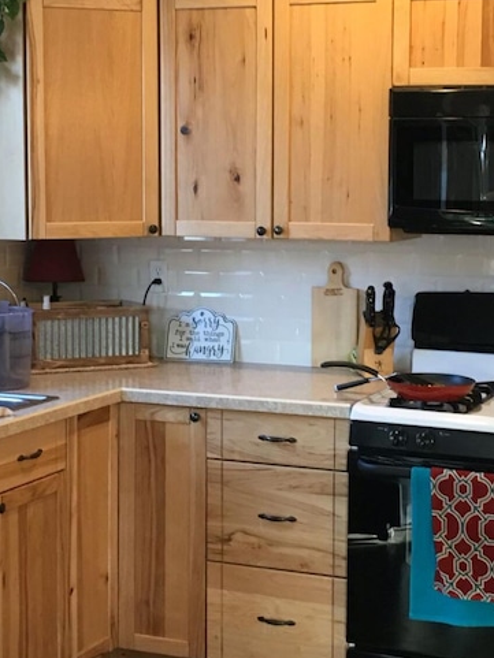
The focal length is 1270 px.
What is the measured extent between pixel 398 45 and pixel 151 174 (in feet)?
2.99

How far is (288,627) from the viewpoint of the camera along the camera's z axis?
148 inches

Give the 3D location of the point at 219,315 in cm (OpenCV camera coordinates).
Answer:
(-10, -5, 443)

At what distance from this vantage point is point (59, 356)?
13.8 ft

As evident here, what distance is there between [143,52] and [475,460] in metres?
1.69

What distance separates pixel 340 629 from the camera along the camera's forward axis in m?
3.69

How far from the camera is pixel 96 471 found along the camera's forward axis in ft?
12.7

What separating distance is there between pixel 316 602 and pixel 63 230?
140 cm

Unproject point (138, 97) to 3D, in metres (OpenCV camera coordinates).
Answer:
(-0.35, -0.75, 4.10)

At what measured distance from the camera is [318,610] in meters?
3.72

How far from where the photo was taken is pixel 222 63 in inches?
158

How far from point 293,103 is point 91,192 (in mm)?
708

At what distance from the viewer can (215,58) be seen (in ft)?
13.2

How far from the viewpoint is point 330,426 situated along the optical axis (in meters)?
3.66

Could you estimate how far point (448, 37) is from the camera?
3.73 meters

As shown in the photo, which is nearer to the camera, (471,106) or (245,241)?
(471,106)

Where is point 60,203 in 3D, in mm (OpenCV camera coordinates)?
(-590, -399, 4037)

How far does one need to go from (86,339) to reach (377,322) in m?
0.96

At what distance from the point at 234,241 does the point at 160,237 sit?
27 cm
